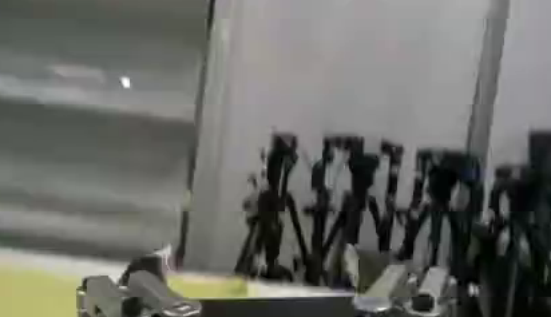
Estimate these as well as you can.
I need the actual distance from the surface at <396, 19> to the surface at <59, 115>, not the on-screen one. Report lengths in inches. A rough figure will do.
53

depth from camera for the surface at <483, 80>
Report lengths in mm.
1857

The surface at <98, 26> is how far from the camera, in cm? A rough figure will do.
154

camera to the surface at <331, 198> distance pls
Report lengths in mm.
1431

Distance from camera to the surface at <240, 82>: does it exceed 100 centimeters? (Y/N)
Y

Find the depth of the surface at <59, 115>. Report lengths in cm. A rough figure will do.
154

